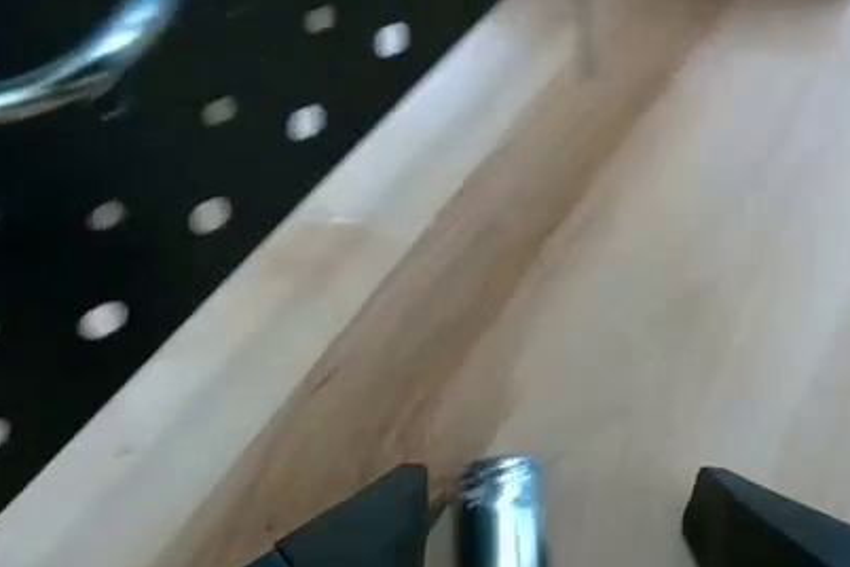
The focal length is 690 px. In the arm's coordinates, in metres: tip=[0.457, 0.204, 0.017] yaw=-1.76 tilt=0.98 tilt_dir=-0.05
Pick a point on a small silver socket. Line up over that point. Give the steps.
Small silver socket: at (502, 532)
Where the gripper would land: (567, 503)
Error right in the image ≈ -0.010 m
Error up in the image ≈ -0.007 m
Image right, in the arm's axes = (cos(yaw), sin(yaw)) = (cos(-1.76), sin(-1.76)) = (-0.188, -0.982)
Image up, in the arm's axes = (-sin(yaw), cos(yaw)) = (0.982, -0.188)
Move = error right × image right + error up × image up = -0.010 × (-0.188, -0.982) + (-0.007) × (0.982, -0.188) = (-0.005, 0.011) m
Goal = tip + move = (0.457, 0.204) + (-0.005, 0.011) = (0.452, 0.215) m
Length of the move = √((-0.005)² + 0.011²) = 0.012 m
Lined up before moving (within 0.02 m)? 0.012 < 0.02, so yes
